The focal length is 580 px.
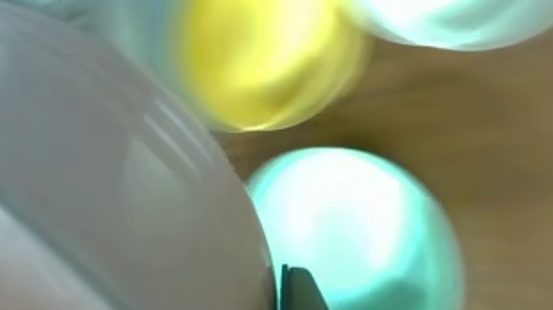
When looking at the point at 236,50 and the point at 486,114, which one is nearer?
the point at 486,114

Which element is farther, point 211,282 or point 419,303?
point 419,303

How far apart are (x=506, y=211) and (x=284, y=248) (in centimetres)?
13.5

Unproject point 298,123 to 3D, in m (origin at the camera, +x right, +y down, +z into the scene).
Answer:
(0.014, -0.022, 0.378)

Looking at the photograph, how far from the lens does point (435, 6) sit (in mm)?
325

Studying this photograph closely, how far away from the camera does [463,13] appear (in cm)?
31.9

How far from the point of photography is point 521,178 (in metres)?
0.309

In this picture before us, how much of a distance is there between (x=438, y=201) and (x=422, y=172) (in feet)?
0.058

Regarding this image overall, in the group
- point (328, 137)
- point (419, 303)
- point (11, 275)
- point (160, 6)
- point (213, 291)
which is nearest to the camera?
point (213, 291)

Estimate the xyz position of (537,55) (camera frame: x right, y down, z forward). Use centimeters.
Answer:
(13.7, -5.2, 30.2)

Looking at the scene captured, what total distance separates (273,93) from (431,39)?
104 mm

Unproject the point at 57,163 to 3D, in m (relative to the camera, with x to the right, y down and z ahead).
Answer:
(-0.025, 0.001, 0.066)

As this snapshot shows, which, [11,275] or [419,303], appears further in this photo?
[419,303]

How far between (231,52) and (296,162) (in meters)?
0.084

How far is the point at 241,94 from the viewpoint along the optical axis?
371mm

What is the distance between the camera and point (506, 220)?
31.5 cm

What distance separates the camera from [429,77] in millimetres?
332

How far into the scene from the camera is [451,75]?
12.83 inches

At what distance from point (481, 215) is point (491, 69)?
3.11 inches

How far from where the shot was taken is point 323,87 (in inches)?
14.37

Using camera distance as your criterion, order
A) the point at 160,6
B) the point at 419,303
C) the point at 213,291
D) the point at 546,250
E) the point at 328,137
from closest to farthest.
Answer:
the point at 213,291
the point at 546,250
the point at 419,303
the point at 328,137
the point at 160,6

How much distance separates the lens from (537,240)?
0.307 m

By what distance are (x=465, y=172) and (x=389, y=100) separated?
60 mm
